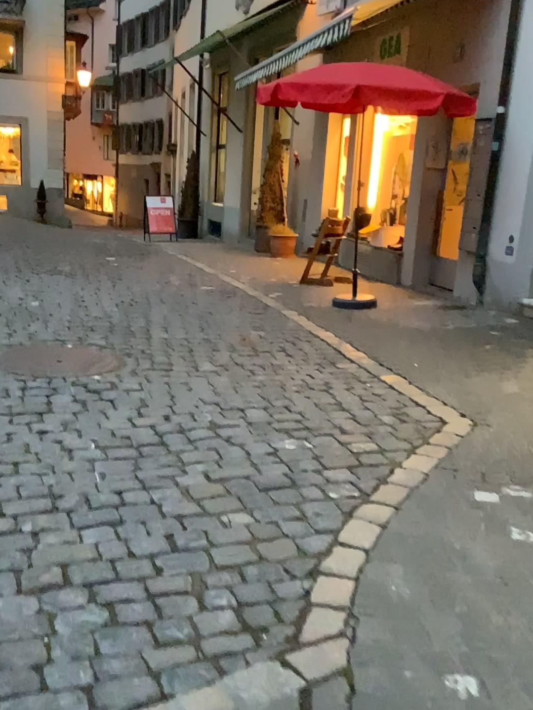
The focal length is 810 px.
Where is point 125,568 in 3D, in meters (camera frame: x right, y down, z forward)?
(-0.46, 0.70, 2.62)

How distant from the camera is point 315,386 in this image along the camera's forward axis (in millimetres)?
4750

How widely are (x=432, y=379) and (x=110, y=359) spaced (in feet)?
6.54

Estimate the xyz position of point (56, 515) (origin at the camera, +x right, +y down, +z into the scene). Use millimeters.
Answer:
(-768, 590, 2933)

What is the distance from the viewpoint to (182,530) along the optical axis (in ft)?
9.57

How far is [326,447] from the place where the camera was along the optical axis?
3.83m

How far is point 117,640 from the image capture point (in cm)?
223

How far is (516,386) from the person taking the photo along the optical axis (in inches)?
190

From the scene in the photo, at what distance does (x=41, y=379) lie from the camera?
4517 millimetres

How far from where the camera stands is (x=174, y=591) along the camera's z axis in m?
2.51

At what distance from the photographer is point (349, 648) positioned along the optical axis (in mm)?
2248

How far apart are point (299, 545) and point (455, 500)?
0.79 m

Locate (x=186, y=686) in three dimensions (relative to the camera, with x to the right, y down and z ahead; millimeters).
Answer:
(-208, 858, 2055)

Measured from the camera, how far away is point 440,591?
2.57 meters
